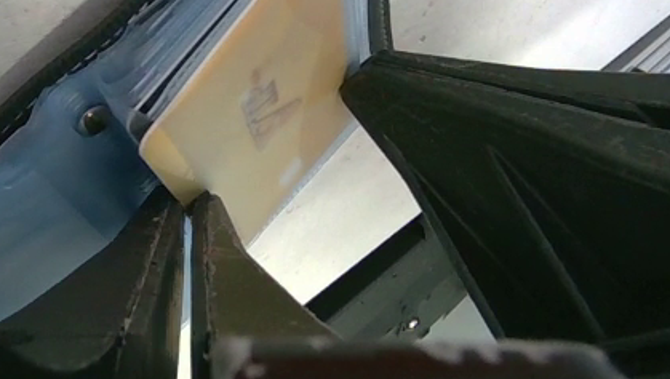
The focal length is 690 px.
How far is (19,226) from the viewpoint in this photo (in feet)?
0.392

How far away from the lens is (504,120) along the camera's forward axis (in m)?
0.158

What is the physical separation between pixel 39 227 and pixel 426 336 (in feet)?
1.301

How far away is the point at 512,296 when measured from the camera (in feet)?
0.591

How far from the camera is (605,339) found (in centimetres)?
16.5

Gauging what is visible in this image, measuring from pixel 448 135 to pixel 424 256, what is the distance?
22.3cm

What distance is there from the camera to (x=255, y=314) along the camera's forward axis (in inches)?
3.29

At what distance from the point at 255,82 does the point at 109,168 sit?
0.037 meters

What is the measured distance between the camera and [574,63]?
1.308 feet

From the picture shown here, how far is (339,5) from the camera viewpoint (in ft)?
0.514

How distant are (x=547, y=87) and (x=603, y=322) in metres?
0.053

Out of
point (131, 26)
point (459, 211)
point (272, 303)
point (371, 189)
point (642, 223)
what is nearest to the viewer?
point (272, 303)

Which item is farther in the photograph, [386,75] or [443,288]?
[443,288]

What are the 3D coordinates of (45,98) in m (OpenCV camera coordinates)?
(-0.049, -0.015, 0.111)

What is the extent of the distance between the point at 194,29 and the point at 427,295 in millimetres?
330

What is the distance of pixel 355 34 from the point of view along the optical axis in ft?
0.554

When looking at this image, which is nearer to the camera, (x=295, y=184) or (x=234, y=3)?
(x=234, y=3)

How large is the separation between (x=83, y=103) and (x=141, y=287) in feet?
0.139

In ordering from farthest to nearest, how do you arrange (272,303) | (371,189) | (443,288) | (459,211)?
(443,288), (371,189), (459,211), (272,303)

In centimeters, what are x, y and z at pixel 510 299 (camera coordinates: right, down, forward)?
(4.1, 2.6, 18.0)

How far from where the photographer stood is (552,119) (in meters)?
0.155

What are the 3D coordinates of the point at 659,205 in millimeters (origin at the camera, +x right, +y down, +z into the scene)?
(64, 3, 151)

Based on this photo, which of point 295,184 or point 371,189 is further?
point 371,189
